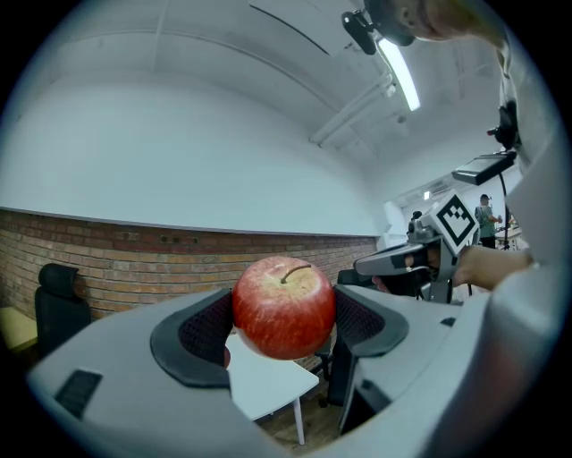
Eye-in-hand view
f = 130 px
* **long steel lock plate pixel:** Long steel lock plate not found
* **the spot at pixel (x=330, y=138) distance from the spot at pixel (x=307, y=197) (m):** 1.21
* **distance from the spot at pixel (x=391, y=173) to the spot at pixel (x=392, y=152) (m):** 0.52
* **farther of the spot at pixel (x=359, y=156) and the apple at (x=283, y=307):** spot at pixel (x=359, y=156)
